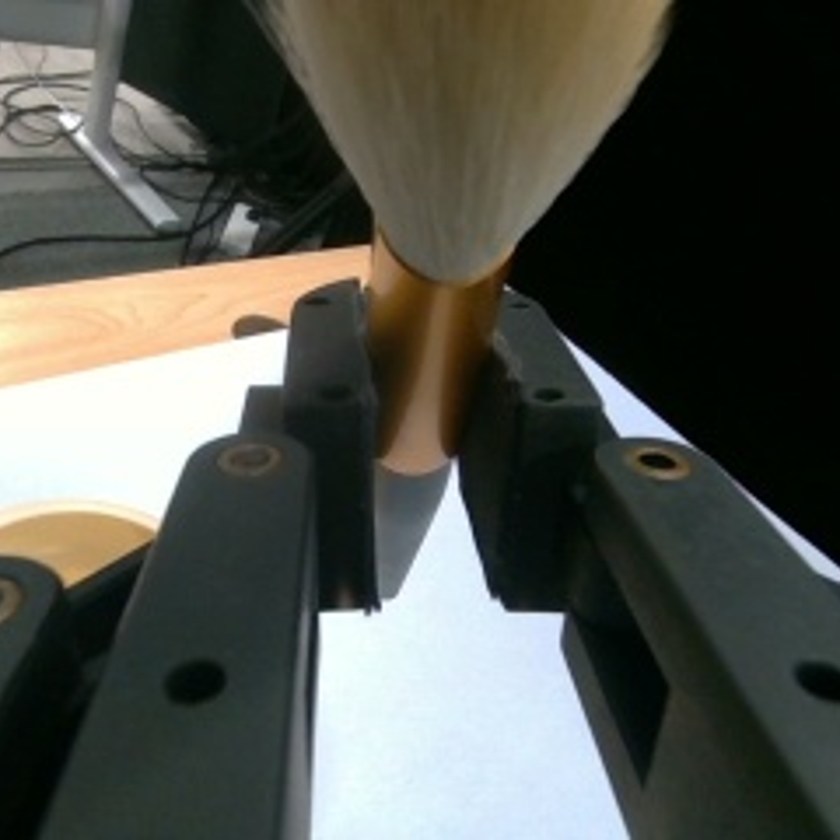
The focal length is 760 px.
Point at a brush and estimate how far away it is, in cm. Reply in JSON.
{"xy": [467, 92], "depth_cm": 6.9}
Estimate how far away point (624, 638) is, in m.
0.08
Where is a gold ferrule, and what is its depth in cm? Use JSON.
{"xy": [432, 316], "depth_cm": 9.2}
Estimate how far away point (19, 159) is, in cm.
175.1
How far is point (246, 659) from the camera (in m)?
0.06
